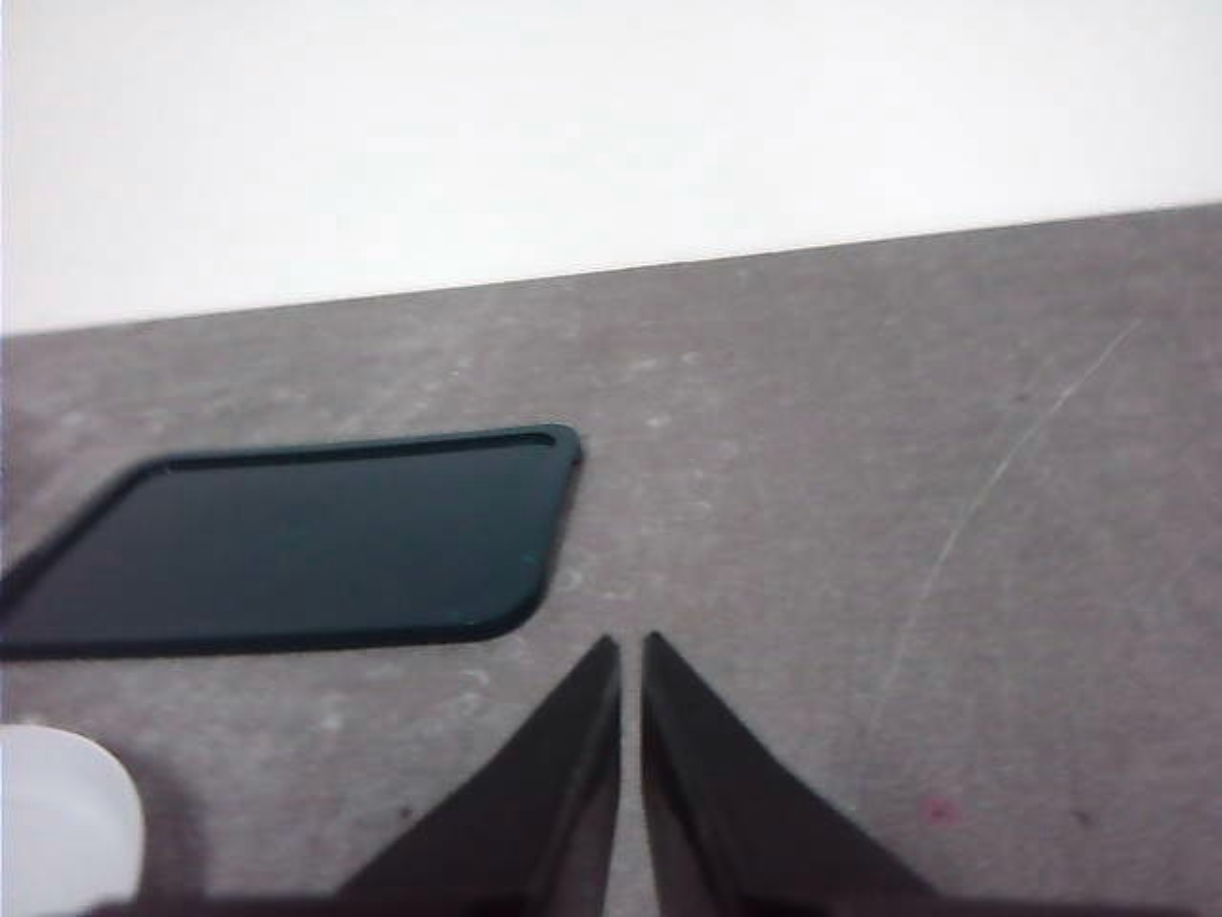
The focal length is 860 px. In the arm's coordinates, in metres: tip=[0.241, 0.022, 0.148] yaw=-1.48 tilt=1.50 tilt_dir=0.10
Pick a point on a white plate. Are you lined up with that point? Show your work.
White plate: pixel (69, 810)
Going straight down, the gripper lands: below the picture
Error right in the picture ≈ -0.207 m
Error up in the picture ≈ 0.106 m
Picture right, in the arm's axes = (cos(yaw), sin(yaw)) = (cos(-1.48), sin(-1.48)) = (0.091, -0.996)
Picture up, in the arm's axes = (-sin(yaw), cos(yaw)) = (0.996, 0.091)
Move = error right · picture right + error up · picture up = -0.207 · (0.091, -0.996) + 0.106 · (0.996, 0.091) = (0.087, 0.216) m
Goal = tip + move = (0.241, 0.022) + (0.087, 0.216) = (0.328, 0.238) m
Length of the move = √(0.087² + 0.216²) = 0.233 m
Lined up (within 0.02 m)? 0.233 ≥ 0.02, so no
